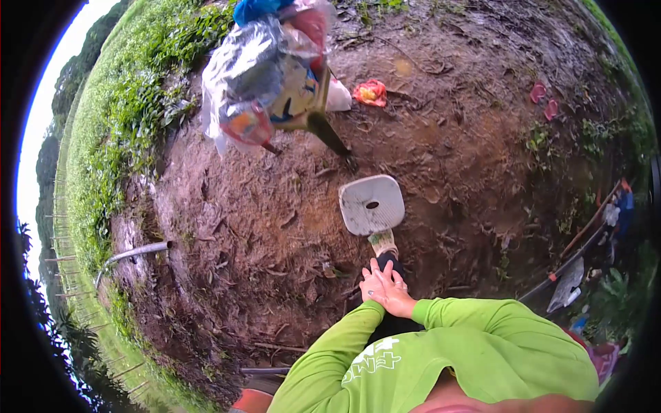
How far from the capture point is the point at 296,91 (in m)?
0.562

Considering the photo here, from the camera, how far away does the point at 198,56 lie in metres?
1.209

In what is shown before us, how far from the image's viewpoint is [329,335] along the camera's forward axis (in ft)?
1.206

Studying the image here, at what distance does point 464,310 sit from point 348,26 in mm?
1669

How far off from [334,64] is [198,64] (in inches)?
51.96

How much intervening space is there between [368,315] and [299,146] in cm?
89.3

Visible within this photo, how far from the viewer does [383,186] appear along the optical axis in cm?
86.6

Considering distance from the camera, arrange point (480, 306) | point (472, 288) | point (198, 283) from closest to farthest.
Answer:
point (480, 306), point (472, 288), point (198, 283)

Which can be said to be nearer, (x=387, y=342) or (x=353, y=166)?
(x=387, y=342)

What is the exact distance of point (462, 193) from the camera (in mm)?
993

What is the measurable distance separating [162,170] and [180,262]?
81.9 centimetres

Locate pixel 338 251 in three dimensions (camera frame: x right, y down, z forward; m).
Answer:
(-0.021, 0.250, 1.086)

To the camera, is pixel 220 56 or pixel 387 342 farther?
pixel 220 56

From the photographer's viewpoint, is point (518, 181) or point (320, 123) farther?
point (518, 181)

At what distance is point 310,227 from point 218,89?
2.592ft

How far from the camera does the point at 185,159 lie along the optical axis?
3.970 feet

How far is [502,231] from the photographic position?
1.016 metres

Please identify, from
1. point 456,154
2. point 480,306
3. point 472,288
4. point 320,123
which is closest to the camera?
point 480,306

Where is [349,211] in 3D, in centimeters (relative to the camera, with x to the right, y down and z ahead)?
(2.8, 3.1, 86.7)

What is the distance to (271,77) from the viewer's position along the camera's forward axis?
1.531ft

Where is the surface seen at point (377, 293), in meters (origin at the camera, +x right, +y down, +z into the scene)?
(0.088, 0.228, 0.498)

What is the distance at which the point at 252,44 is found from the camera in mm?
425

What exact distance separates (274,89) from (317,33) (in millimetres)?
254
